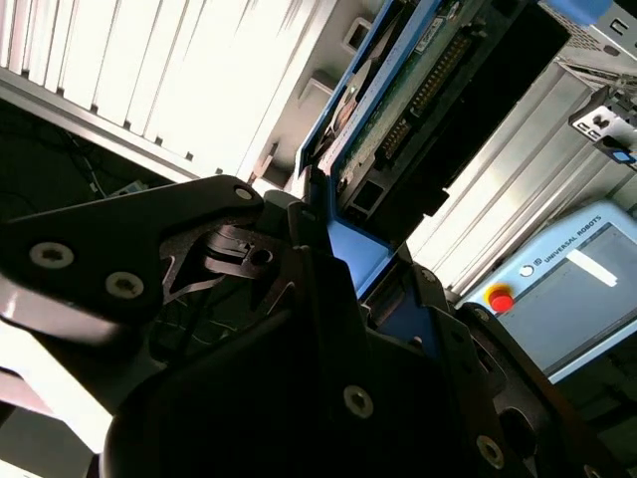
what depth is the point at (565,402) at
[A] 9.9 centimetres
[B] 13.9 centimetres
[A] 9.9 centimetres

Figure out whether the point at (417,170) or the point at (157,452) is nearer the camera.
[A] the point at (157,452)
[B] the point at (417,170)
[A] the point at (157,452)

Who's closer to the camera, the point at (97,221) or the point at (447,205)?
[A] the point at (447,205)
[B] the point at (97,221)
[B] the point at (97,221)

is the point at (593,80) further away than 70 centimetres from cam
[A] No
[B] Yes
[A] No

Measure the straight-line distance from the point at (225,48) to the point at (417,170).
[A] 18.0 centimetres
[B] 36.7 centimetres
[B] 36.7 centimetres

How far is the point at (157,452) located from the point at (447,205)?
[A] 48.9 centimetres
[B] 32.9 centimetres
[A] 48.9 centimetres

